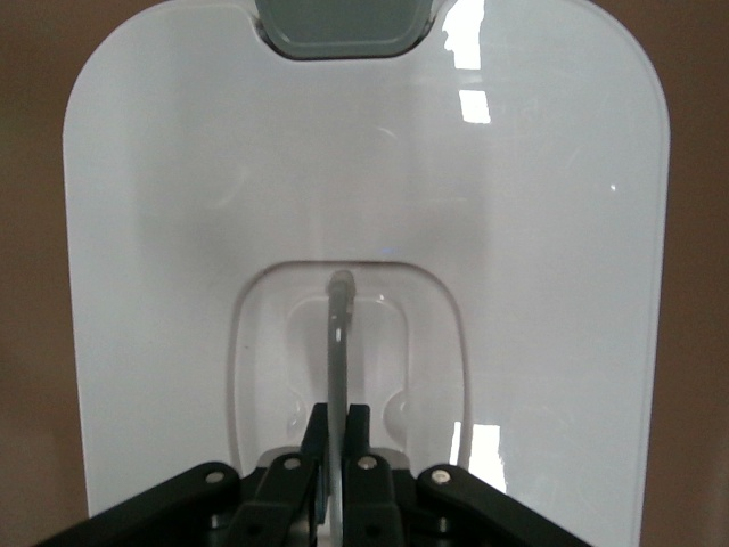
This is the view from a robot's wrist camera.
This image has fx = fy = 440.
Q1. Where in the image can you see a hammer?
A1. not found

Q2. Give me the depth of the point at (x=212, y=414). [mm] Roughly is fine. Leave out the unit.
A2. 179

